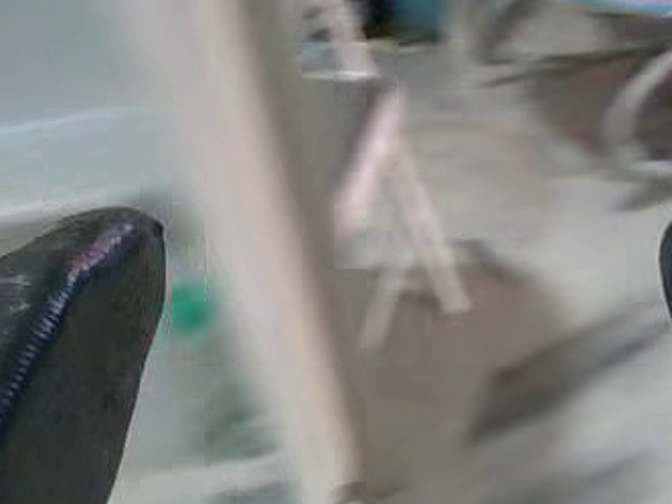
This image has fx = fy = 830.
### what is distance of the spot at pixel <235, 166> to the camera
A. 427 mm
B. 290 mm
A.

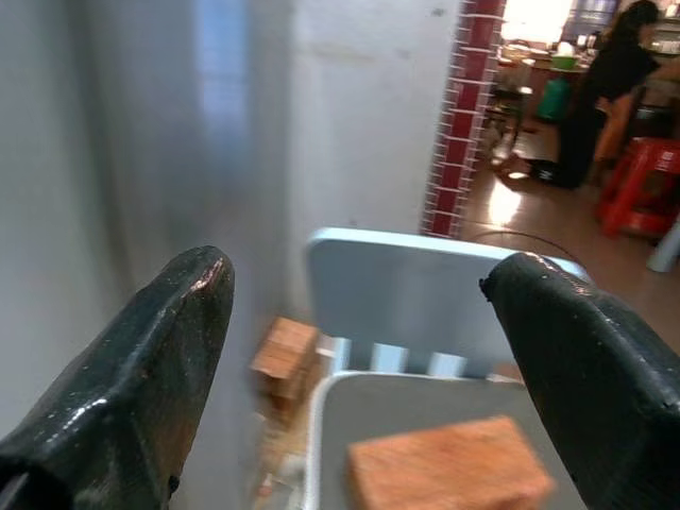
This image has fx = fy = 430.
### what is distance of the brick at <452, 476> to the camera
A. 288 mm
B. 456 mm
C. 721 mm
B.

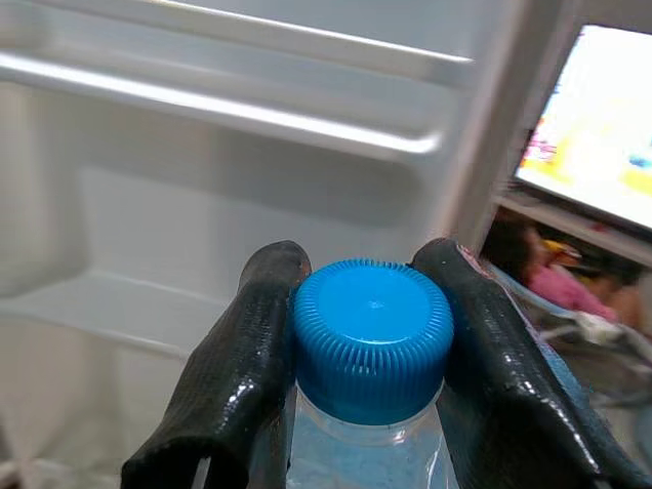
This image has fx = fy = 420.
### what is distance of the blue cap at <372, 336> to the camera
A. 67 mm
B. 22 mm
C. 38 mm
A.

